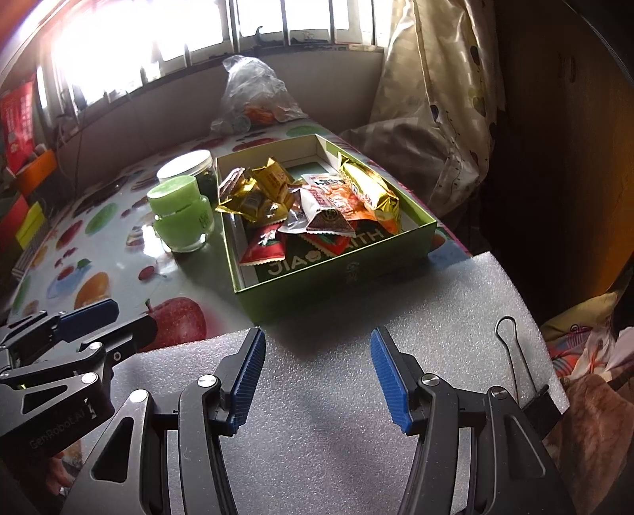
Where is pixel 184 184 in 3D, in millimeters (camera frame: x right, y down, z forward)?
(-114, -74, 182)

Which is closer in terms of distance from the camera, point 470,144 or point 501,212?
point 470,144

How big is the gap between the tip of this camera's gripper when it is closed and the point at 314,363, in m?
0.02

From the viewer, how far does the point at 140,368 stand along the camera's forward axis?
5.13 inches

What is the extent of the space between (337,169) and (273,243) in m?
0.17

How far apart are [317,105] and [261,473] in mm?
791

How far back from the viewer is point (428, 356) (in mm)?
128

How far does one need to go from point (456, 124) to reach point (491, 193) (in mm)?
269

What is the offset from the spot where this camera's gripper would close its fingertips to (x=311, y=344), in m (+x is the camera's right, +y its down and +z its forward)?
(-0.004, 0.009, 0.014)

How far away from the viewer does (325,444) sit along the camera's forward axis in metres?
0.10

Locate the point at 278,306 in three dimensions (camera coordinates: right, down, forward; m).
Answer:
(-0.024, 0.024, 0.154)

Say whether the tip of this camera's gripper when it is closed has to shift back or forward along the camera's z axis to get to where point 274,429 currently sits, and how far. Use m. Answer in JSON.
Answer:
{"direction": "back", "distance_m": 0.021}

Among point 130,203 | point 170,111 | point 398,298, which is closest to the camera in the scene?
point 398,298

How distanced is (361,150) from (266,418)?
660 millimetres

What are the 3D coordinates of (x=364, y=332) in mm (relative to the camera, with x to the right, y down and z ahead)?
(30, 39, 145)

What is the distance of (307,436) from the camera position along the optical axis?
10.5cm

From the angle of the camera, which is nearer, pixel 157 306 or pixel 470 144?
pixel 157 306

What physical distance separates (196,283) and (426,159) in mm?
584

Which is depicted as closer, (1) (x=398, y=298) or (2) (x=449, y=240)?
(1) (x=398, y=298)

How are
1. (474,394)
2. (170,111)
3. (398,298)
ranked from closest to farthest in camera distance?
1. (474,394)
2. (398,298)
3. (170,111)

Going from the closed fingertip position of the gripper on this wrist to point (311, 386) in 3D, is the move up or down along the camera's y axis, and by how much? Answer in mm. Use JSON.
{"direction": "down", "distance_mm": 28}

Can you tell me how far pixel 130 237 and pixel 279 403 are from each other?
285 millimetres

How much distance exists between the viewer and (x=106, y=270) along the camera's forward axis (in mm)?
211

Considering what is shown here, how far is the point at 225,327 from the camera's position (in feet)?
0.53

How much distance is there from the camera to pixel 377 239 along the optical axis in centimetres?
19.6

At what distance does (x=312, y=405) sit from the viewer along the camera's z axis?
4.62 inches

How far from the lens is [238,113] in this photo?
1.534 feet
